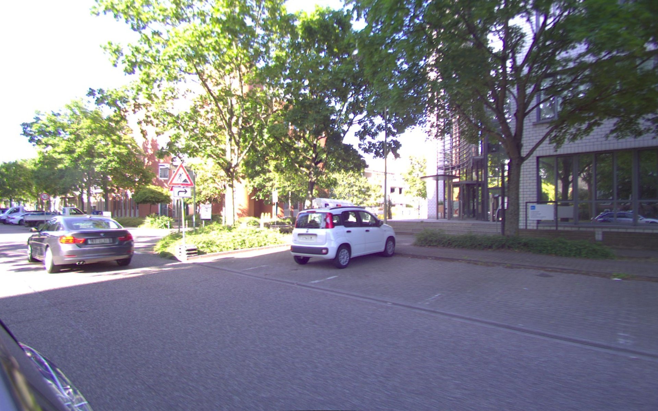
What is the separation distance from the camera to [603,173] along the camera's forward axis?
44.8 feet

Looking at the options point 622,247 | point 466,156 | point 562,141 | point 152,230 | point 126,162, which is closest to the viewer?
point 622,247

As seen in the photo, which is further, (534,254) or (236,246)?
(236,246)

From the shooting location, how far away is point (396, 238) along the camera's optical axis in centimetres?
1054

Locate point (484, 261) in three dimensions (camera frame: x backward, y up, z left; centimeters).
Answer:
(-879, -144, -414)

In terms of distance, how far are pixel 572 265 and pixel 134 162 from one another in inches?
1197

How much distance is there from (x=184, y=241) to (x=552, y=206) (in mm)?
12986

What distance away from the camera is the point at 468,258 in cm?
916

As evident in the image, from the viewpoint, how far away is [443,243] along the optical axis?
38.3 feet

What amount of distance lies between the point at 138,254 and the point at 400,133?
11.3m

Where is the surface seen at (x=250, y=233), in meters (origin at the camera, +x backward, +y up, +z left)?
(-13.05, -1.10, 2.80)

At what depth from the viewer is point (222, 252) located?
11544mm

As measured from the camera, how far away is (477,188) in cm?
2001

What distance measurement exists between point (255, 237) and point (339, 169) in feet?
27.3

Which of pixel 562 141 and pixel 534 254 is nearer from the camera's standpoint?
pixel 534 254

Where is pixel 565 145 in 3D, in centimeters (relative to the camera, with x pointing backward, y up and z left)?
(-1425, 240, -1009)

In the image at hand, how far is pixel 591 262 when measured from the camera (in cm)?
818

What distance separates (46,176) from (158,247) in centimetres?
4211

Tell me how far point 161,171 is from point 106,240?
45921 millimetres

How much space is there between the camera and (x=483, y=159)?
62.8ft

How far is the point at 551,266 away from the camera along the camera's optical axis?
7.90 meters

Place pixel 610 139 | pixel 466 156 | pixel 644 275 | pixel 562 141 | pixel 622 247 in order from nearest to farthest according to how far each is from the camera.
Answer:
pixel 644 275
pixel 622 247
pixel 562 141
pixel 610 139
pixel 466 156

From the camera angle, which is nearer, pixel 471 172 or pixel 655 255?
pixel 655 255
